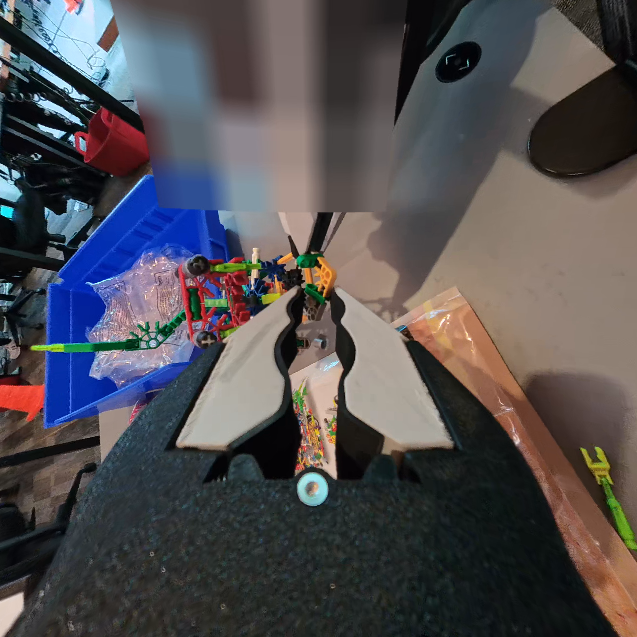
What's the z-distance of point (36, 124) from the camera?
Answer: About 2.106 m.
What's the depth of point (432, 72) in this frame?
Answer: About 0.245 m.
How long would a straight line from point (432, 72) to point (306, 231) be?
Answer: About 0.243 m.
